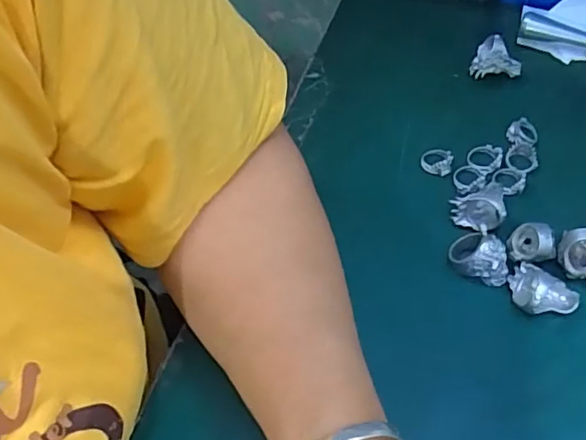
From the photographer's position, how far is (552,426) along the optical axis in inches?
10.20

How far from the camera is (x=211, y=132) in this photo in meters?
0.241

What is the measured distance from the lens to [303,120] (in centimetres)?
40.9

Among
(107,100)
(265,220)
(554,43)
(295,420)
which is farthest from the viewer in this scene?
(554,43)

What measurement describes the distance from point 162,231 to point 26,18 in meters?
0.104

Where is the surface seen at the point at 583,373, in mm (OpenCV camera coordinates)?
(158, 84, 273)

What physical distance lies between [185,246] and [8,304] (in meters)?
0.095

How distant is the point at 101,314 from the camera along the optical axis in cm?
21.3

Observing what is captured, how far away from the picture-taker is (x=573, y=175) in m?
0.348

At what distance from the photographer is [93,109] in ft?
0.616

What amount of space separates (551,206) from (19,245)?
296 mm

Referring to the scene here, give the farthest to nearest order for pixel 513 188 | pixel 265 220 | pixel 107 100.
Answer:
1. pixel 513 188
2. pixel 265 220
3. pixel 107 100

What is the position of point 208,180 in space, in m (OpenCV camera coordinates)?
(-0.034, -0.017, 0.255)

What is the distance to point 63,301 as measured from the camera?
0.637 feet

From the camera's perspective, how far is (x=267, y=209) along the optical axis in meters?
0.262

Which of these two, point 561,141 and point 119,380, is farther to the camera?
point 561,141

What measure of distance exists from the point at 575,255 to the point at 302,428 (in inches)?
8.03

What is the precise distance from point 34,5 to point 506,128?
305 millimetres

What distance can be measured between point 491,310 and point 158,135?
0.204m

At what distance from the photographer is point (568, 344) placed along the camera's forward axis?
0.283 meters

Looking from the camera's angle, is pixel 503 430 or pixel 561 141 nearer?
pixel 503 430

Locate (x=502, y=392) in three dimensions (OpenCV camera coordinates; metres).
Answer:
(0.110, 0.091, 0.271)

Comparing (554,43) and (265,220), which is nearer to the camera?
(265,220)
